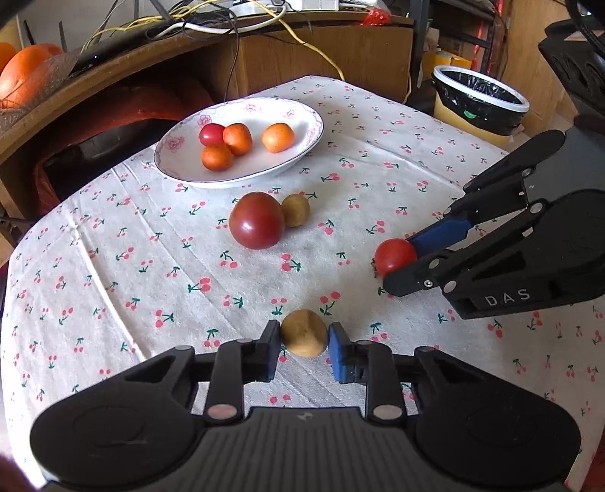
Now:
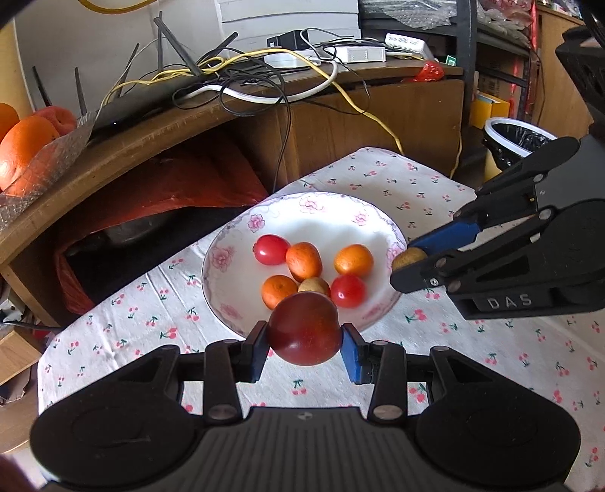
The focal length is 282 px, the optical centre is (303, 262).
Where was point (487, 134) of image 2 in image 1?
[435, 76]
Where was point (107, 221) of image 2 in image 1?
[83, 135]
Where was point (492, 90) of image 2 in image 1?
[457, 51]
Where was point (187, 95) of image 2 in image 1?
[158, 34]
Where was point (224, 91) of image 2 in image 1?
[186, 25]
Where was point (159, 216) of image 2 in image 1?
[126, 132]
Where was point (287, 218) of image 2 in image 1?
[230, 118]
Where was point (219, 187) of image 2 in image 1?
[179, 108]
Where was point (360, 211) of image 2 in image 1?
[290, 108]
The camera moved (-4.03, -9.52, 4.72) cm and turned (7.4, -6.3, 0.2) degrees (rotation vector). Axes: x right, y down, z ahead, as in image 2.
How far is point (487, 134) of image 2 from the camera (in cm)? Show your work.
Match in image 1: (435, 76)
Lens distortion: too large to triangulate
Depth by eye ≈ 48.7 cm
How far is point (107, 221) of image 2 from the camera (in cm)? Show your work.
Match in image 1: (83, 135)
Lens distortion: too large to triangulate
Depth by eye ≈ 30.3 cm
